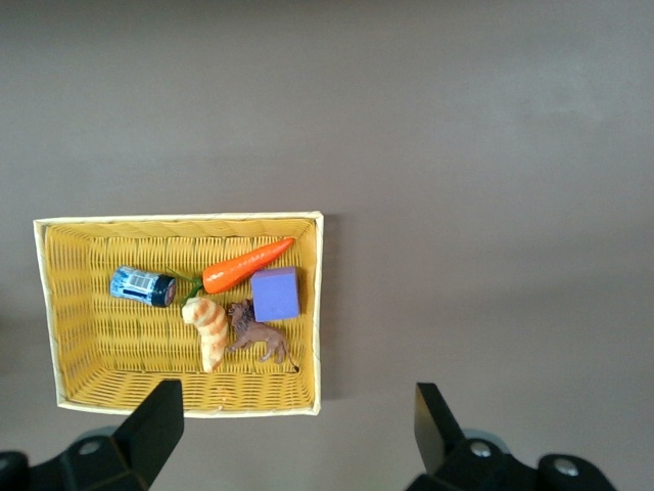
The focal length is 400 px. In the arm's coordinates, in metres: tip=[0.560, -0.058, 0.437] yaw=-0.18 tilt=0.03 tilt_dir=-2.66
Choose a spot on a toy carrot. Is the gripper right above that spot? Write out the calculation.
Toy carrot: at (223, 275)
Going straight down, the gripper lands at: (325, 248)
Error right in the image ≈ -0.147 m
Error up in the image ≈ -0.033 m
Image right, in the arm's axes = (cos(yaw), sin(yaw)) = (cos(-0.18), sin(-0.18)) = (0.984, -0.179)
Image up, in the arm's axes = (-sin(yaw), cos(yaw)) = (0.179, 0.984)
Move = error right * image right + error up * image up = -0.147 * (0.984, -0.179) + (-0.033) * (0.179, 0.984) = (-0.151, -0.006) m
Goal = tip + move = (0.560, -0.058) + (-0.151, -0.006) = (0.409, -0.064) m
Length of the move = sqrt((-0.151)^2 + (-0.006)^2) = 0.151 m
Lined up (within 0.02 m)? 0.151 >= 0.02, so no
